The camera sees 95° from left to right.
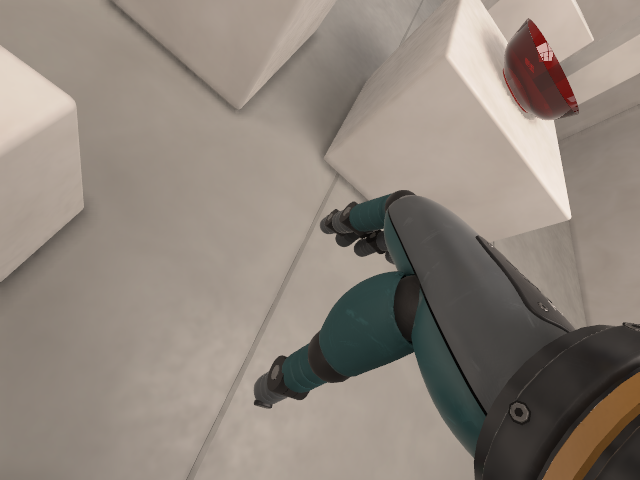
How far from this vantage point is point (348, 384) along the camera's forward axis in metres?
1.051

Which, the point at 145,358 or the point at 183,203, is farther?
the point at 183,203

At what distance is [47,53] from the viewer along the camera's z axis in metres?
0.804

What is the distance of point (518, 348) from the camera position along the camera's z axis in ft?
0.221

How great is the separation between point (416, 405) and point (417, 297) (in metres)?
1.349

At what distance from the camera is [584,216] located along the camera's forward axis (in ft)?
11.146

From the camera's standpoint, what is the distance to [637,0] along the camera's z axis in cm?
309.0

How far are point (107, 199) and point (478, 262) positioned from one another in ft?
3.062

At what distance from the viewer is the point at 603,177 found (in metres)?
3.504

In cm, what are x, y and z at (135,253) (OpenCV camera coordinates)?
(-49.0, 3.6, 78.5)

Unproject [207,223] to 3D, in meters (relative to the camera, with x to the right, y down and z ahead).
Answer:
(-0.352, -0.052, 0.924)

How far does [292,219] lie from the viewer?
112.3 cm

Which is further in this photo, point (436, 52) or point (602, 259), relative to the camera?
point (602, 259)

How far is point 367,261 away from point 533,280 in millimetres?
1823

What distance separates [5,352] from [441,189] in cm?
136.4

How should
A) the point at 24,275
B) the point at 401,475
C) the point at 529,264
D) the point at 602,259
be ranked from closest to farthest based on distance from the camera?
the point at 24,275, the point at 401,475, the point at 529,264, the point at 602,259

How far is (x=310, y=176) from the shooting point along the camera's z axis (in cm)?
124.6

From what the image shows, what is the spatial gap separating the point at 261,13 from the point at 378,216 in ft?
3.057

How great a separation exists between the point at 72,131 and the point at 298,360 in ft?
1.830

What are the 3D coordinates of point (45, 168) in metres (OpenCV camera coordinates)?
(-0.440, -0.115, 0.474)

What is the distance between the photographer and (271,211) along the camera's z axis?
107.8 centimetres

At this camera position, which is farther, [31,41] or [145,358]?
[31,41]

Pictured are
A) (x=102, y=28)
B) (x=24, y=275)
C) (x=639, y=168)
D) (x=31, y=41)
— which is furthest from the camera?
(x=639, y=168)
